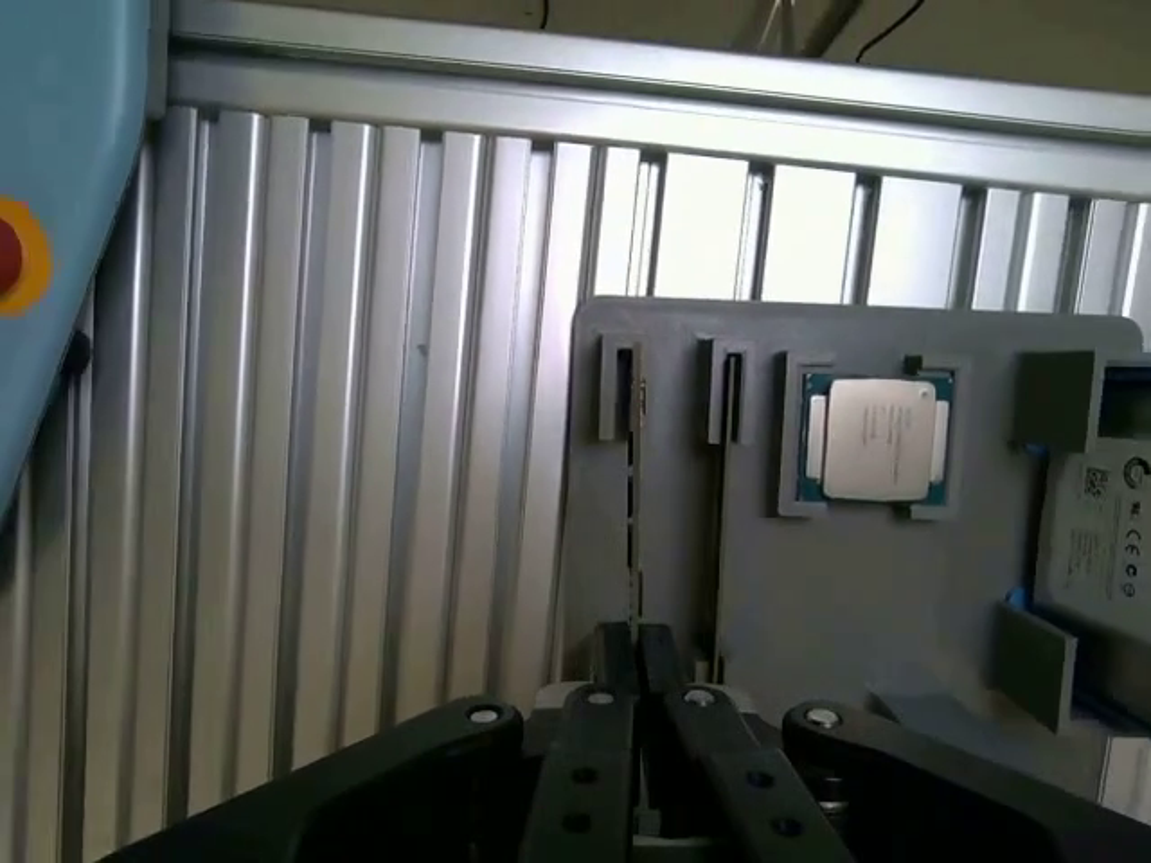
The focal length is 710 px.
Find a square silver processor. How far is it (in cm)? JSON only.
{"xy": [882, 421], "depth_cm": 24.3}
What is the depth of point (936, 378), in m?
0.24
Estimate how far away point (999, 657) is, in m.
0.26
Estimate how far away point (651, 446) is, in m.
0.26
